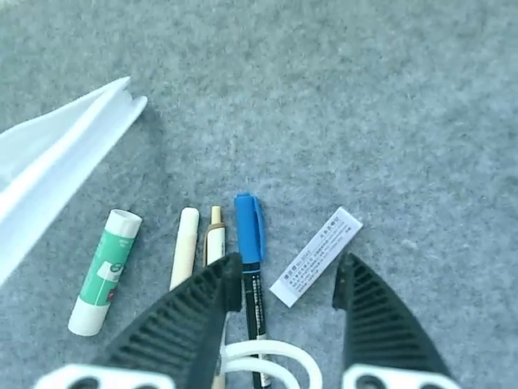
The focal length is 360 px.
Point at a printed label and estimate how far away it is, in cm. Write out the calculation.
Position in the image: (316, 255)
Endpoints: (279, 299), (352, 216)
Size in pixels = sqrt((352 - 279)**2 + (299 - 216)**2) = 111 px
Physical size ~ 5.9 cm
Distance = focal length * physical size / size in pixels = 360 * 5.9 / 111 = 19.1 cm
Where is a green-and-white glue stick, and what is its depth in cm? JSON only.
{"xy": [104, 273], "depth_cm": 22.6}
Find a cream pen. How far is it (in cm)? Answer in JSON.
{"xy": [184, 256], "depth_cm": 22.0}
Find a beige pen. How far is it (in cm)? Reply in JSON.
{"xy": [214, 240], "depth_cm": 21.6}
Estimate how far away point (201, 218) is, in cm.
22.8
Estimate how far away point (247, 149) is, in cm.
22.3
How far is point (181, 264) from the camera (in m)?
0.220
